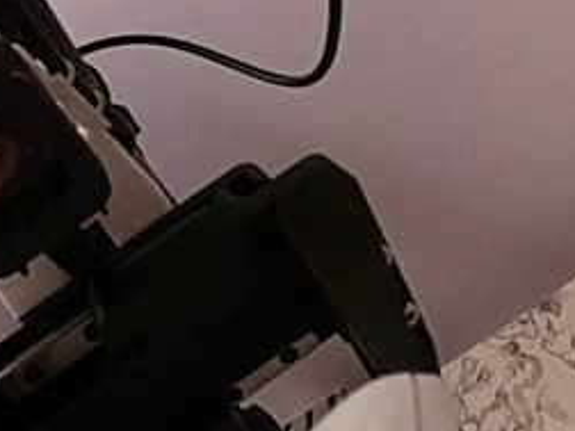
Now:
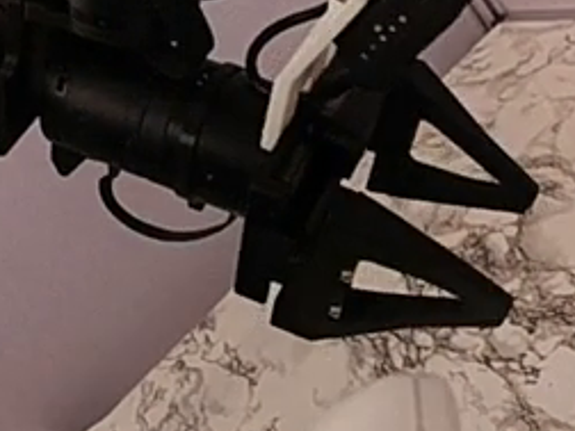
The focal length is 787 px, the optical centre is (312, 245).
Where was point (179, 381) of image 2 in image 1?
[510, 368]
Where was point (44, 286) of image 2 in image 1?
hidden
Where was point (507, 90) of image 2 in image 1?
out of view
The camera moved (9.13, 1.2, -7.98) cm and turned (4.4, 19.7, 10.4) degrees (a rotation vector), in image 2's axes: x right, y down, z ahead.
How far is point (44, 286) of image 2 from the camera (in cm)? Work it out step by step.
Same point in image 1: hidden, so can't triangulate
Depth by eye ≈ 82.0 cm
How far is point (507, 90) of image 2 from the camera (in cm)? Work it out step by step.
Same point in image 1: out of view, so can't triangulate
Depth by eye ≈ 73.5 cm
